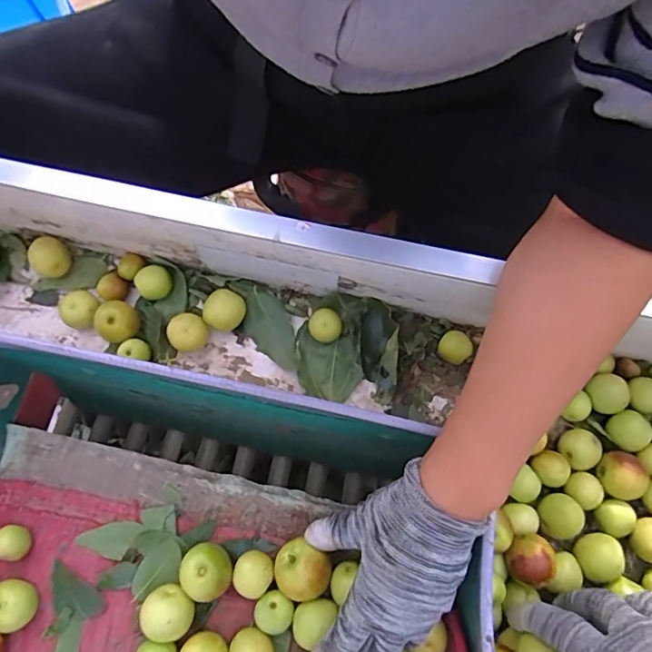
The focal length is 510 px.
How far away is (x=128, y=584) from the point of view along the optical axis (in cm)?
38.8

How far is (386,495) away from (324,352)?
0.516 feet

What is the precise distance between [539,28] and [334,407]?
0.25 meters

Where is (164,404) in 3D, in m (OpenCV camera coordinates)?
(-0.152, 0.074, 0.480)

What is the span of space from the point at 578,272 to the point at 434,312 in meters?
0.16

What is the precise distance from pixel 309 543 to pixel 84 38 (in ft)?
1.48

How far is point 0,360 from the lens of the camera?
1.327 ft

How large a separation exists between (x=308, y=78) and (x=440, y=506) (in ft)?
0.96

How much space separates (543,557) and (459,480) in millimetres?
130

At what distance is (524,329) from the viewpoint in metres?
0.31

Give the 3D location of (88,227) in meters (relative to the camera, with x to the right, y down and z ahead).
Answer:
(-0.198, -0.082, 0.425)

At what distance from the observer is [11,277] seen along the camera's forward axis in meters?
0.47

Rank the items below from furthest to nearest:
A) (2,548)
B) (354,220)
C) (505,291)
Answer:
1. (354,220)
2. (2,548)
3. (505,291)

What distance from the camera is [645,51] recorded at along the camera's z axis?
24.3 centimetres

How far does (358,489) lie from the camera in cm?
51.4

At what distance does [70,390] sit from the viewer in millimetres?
506

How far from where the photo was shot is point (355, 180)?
563mm

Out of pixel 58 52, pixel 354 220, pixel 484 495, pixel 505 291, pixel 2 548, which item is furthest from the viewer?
pixel 354 220

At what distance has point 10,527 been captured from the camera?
38.8cm

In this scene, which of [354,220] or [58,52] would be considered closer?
[58,52]

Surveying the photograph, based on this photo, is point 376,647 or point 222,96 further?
point 222,96

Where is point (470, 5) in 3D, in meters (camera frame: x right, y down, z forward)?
(0.070, -0.155, 0.247)
